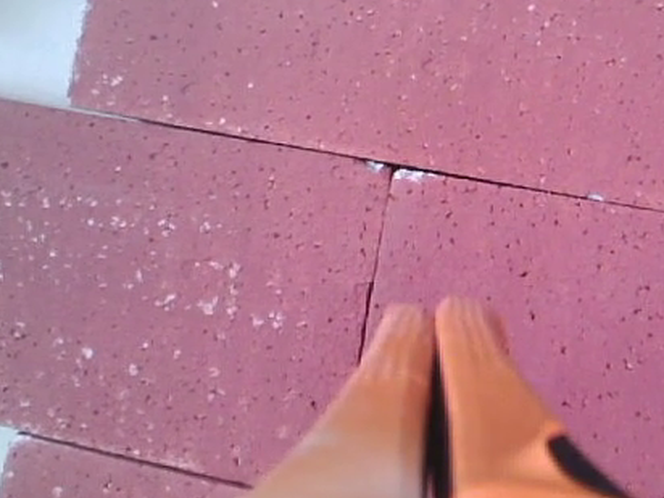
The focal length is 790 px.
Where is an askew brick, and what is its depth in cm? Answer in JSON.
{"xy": [149, 289], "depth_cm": 29.1}
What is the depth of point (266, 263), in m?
0.285
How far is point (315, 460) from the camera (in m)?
0.075
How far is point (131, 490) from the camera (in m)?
0.285
